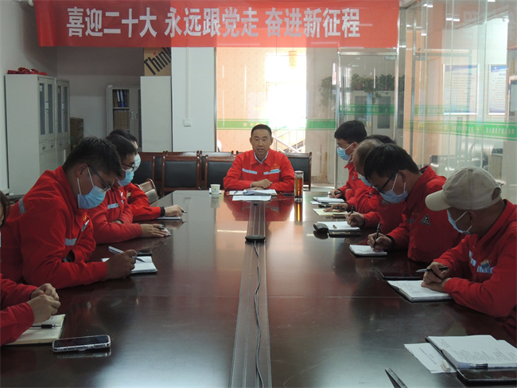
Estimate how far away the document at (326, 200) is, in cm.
537.0
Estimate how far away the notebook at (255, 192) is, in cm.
586.6
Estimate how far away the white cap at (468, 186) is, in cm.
260.0
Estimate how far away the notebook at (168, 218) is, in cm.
449.5
